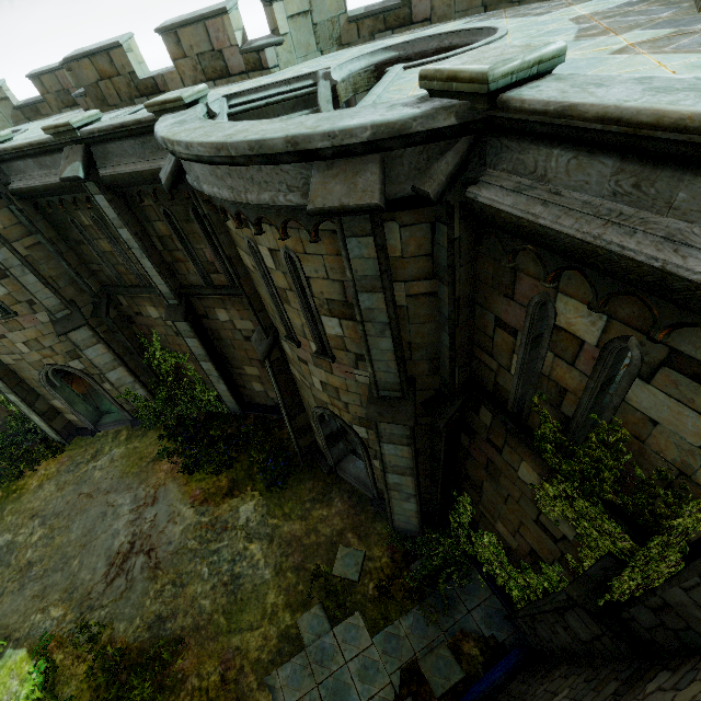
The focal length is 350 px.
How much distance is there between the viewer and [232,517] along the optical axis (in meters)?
11.7

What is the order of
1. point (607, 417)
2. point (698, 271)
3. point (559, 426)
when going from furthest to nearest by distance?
point (559, 426)
point (607, 417)
point (698, 271)

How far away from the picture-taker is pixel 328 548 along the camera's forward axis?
10711 millimetres

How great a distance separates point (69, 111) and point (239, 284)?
1521 centimetres

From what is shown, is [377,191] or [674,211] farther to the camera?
[377,191]

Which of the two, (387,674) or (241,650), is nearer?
(387,674)

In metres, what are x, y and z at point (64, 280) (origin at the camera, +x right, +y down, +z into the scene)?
(-9.69, -2.35, 11.86)

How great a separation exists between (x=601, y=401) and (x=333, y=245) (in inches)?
163

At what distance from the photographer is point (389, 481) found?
8.70m

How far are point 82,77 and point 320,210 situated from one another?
12.6 m

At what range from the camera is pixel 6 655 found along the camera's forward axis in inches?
392

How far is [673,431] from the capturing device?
11.4 feet

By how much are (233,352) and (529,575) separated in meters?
10.8

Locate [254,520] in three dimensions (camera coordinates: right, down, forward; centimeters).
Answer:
(-316, 561, 1154)

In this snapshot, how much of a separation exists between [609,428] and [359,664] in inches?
334

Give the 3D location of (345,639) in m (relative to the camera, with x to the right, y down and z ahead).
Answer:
(-0.13, 7.35, 8.92)

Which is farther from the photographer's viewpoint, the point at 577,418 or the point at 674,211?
the point at 577,418

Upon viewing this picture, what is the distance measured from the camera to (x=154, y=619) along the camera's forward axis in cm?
995

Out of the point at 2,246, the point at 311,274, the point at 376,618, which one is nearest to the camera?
the point at 311,274

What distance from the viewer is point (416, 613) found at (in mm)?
8953

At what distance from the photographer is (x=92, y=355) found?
1295cm

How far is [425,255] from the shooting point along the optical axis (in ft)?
16.1

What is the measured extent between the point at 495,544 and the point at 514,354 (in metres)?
5.18
